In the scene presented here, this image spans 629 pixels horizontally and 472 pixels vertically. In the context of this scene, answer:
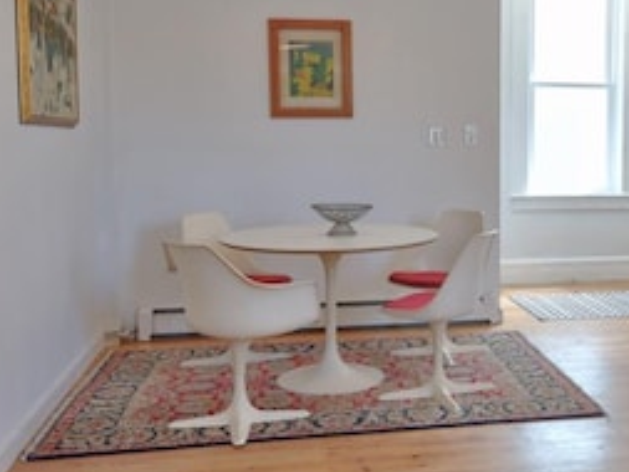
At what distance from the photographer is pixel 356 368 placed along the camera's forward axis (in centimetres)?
420

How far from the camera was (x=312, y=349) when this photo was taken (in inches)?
185

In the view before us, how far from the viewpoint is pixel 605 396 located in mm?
3700

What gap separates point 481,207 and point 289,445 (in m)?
2.27

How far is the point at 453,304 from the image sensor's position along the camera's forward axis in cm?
352

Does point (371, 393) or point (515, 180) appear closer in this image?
point (371, 393)

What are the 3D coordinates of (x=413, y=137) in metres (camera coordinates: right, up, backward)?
(0.60, 0.59, -5.03)

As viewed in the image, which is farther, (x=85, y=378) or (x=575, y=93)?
(x=575, y=93)

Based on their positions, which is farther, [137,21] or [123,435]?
[137,21]

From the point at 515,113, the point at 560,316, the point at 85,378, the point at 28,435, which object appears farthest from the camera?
the point at 515,113

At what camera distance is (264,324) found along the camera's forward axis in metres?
3.37

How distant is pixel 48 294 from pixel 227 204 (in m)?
1.40

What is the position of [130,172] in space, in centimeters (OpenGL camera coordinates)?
(-99, 36, -504)

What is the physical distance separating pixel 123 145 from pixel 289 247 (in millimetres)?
1776

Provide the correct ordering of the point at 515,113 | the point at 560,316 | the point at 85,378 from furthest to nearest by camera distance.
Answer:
the point at 515,113, the point at 560,316, the point at 85,378

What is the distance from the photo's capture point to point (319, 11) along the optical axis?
496 cm

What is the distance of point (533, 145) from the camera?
6505 millimetres

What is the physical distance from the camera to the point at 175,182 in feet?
16.6

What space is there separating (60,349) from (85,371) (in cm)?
40

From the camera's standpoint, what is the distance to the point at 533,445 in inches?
125

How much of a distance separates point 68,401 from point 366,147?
209 cm

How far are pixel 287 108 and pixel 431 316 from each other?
1.94 metres

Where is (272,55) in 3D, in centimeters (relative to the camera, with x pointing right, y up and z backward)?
(-22, 104, -498)
